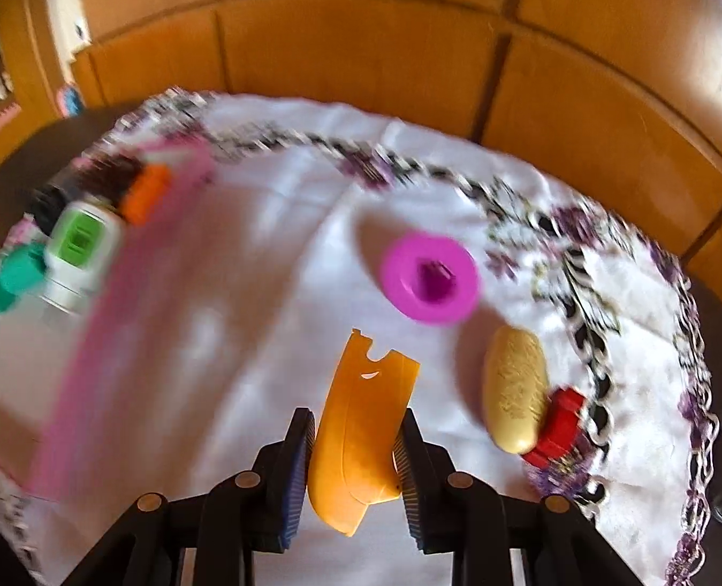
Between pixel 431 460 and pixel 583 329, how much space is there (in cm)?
20.0

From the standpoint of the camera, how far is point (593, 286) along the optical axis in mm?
235

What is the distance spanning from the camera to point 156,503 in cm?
5.6

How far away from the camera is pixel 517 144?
0.36 meters

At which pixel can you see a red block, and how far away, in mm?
(558, 427), 139 mm

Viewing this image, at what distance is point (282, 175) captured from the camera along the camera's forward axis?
27.0 cm

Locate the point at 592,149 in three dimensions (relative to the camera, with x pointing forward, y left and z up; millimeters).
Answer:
(313, -290, 192)

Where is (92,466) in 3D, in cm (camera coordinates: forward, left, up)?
(12.2, 15.5, -9.4)

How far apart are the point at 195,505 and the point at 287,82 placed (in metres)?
0.50

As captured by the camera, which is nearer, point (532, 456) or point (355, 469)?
point (355, 469)

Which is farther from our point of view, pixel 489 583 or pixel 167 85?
pixel 167 85

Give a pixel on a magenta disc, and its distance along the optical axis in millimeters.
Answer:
[430, 277], 191 millimeters

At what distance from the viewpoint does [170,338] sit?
17.6 centimetres

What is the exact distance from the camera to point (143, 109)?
0.39m

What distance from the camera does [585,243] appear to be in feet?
0.86

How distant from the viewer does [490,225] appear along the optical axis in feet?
0.85

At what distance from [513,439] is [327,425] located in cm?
10.7

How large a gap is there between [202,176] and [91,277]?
5.26 inches

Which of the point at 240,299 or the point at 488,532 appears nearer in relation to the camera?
the point at 488,532
